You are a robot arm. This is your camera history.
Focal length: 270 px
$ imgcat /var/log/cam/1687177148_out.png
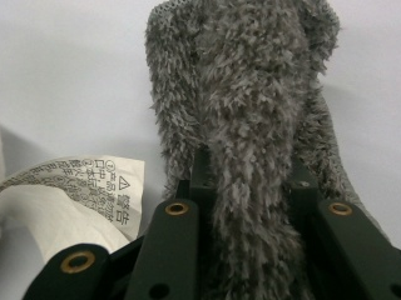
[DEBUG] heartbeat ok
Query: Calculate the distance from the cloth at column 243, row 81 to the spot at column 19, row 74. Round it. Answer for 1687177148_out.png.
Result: About 16 centimeters.
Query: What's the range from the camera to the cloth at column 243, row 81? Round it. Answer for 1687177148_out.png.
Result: The cloth at column 243, row 81 sits about 8 centimeters away.
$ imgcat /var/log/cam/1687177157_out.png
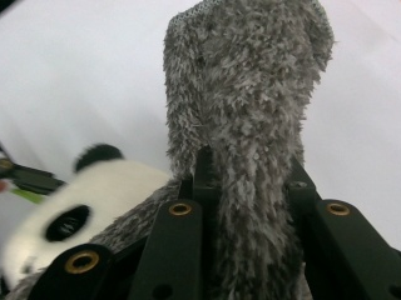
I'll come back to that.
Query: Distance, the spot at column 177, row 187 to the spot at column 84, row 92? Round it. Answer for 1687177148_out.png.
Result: Best guess: 9 centimeters.
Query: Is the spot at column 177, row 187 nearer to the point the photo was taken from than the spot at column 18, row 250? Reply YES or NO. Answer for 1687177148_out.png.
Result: YES
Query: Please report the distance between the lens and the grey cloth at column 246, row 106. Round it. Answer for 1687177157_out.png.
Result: Depth: 8 centimeters.
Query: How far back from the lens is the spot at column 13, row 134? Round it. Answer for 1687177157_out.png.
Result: That's 30 centimeters.
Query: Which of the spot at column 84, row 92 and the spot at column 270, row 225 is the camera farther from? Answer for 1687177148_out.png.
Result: The spot at column 84, row 92 lies farther out.
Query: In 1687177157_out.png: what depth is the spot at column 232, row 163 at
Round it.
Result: I'd estimate 8 centimeters.
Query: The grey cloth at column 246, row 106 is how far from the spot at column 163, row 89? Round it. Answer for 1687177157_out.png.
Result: It comes to 21 centimeters.
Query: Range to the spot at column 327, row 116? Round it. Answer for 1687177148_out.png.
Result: Estimated at 10 centimeters.
